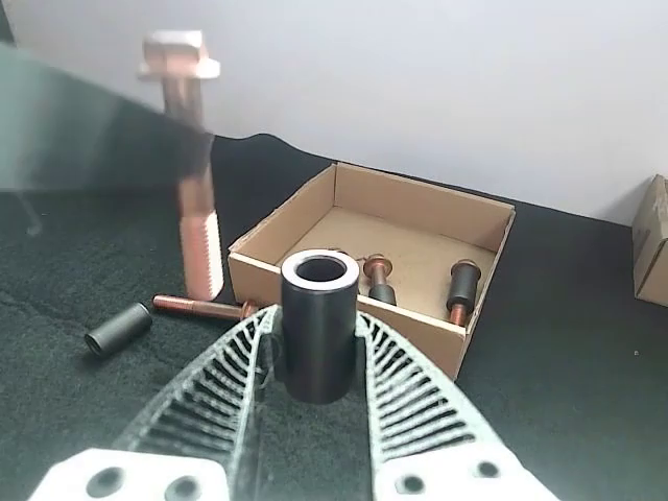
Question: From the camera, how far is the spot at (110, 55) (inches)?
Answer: 22.3

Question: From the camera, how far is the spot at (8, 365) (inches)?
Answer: 10.7

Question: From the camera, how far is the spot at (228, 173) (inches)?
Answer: 18.6

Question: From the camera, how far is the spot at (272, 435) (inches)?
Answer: 9.6

